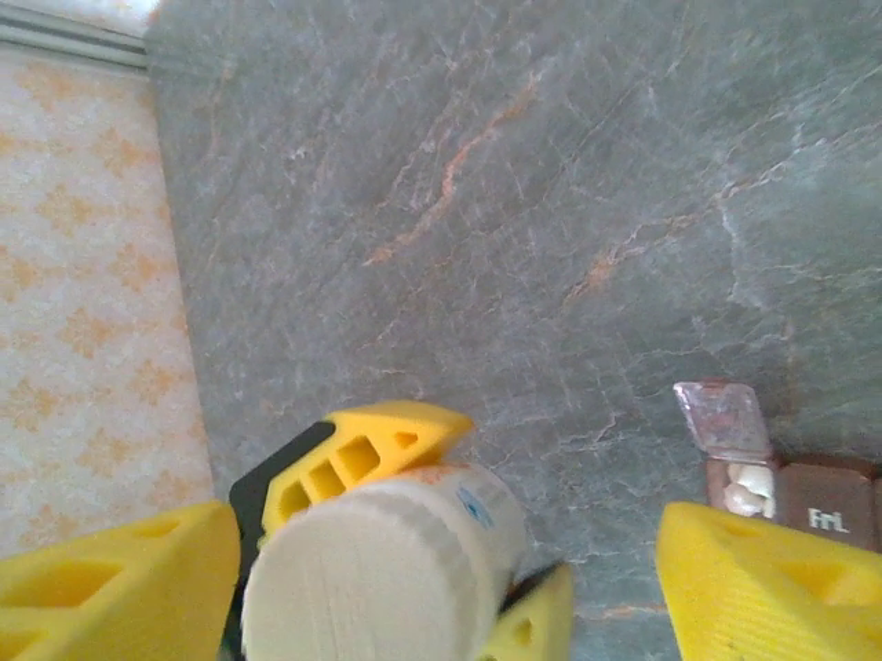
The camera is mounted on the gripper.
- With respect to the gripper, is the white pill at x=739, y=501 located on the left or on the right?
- Right, as far as I can tell.
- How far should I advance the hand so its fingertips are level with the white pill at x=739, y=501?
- About 9.6 centimeters, forward only.
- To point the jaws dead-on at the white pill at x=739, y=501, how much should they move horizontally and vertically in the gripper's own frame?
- Shift 11.9 centimeters to the right and 8.7 centimeters down.
